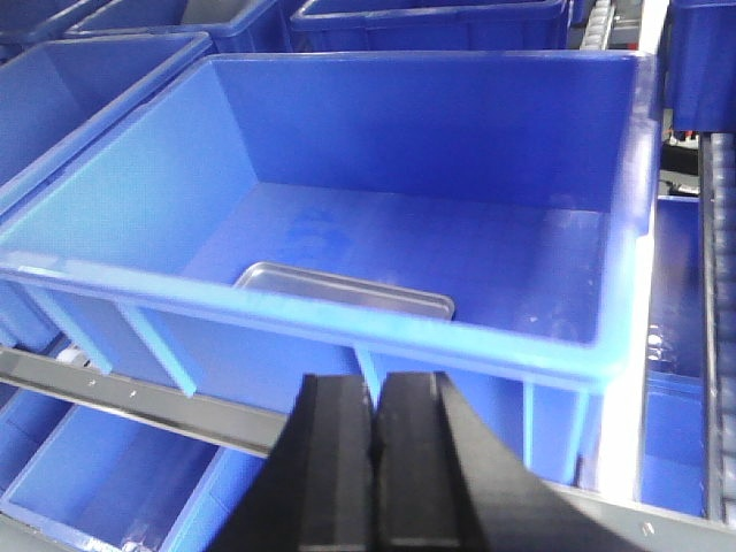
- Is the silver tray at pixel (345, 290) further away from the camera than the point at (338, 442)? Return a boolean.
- True
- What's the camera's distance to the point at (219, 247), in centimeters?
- 64.9 centimeters.
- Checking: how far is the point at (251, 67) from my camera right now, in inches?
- 24.3 inches.
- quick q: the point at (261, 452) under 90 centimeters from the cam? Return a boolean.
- True
